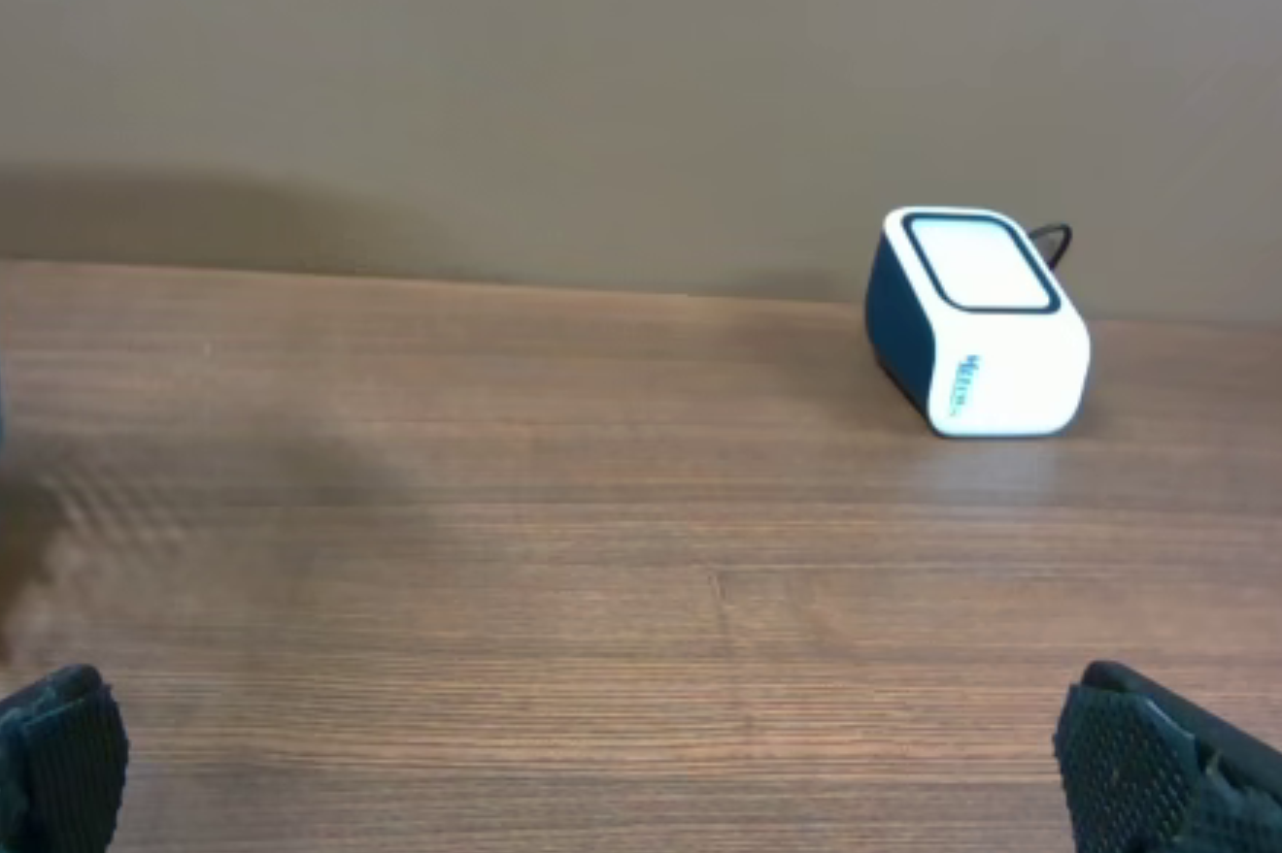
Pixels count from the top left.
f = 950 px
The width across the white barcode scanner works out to 113 millimetres.
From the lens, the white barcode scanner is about 480 millimetres away.
